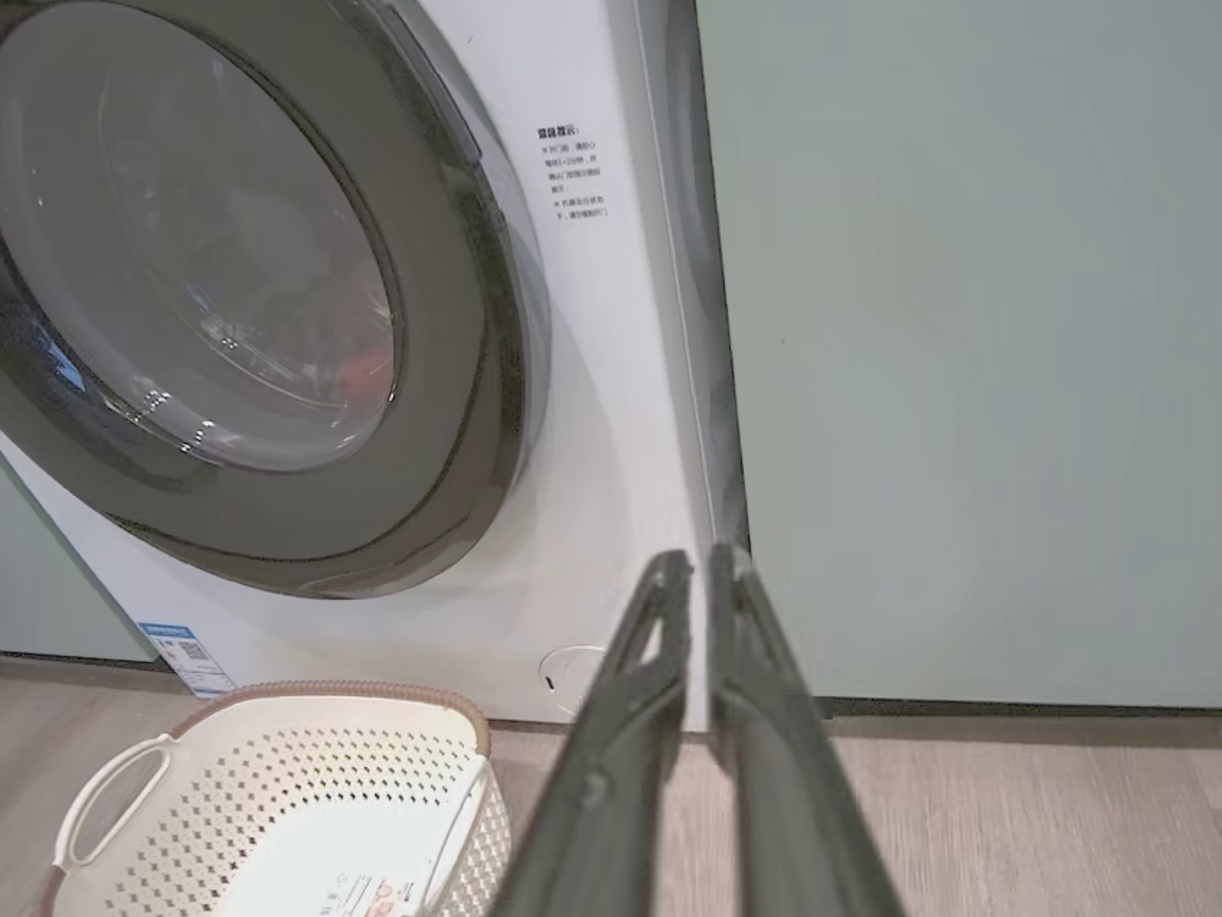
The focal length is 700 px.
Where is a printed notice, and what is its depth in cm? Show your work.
Pixel: (569, 149)
Opposite edges: (565, 124), (582, 219)
Span in pixels = √((582 − 565)² + (219 − 124)²) = 97 px
Physical span ≈ 4.8 cm
Distance = focal length × physical span ÷ span in pixels = 700 × 4.8 ÷ 97 = 34.6 cm
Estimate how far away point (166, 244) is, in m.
0.47
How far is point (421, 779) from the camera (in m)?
0.61
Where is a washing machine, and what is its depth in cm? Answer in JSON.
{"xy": [262, 192], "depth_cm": 42.7}
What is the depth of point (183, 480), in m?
0.54
